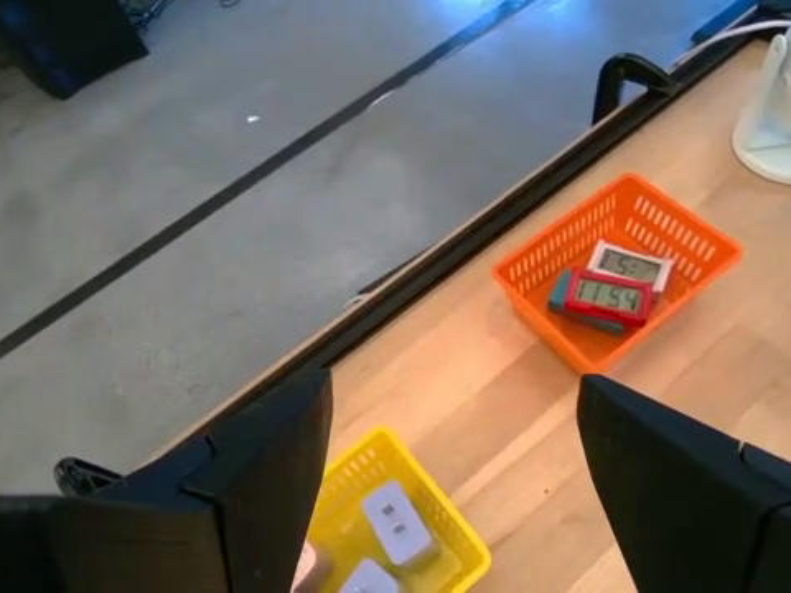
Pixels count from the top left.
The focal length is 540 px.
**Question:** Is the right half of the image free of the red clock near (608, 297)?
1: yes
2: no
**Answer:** 2

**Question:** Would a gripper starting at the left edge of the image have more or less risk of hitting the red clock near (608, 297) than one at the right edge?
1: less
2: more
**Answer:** 1

